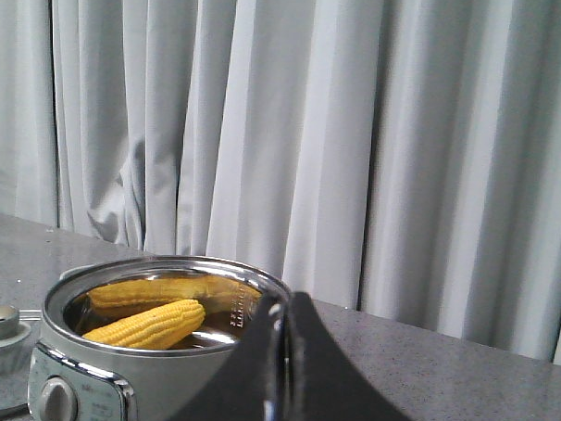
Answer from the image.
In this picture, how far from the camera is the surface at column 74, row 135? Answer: Its depth is about 41 in.
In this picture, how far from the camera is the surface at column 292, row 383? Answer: Its depth is about 4 in.
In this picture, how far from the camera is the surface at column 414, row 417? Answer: Its depth is about 20 in.
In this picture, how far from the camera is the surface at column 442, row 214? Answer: Its depth is about 29 in.
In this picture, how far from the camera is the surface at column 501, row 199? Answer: Its depth is about 27 in.
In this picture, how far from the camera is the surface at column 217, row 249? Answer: Its depth is about 36 in.
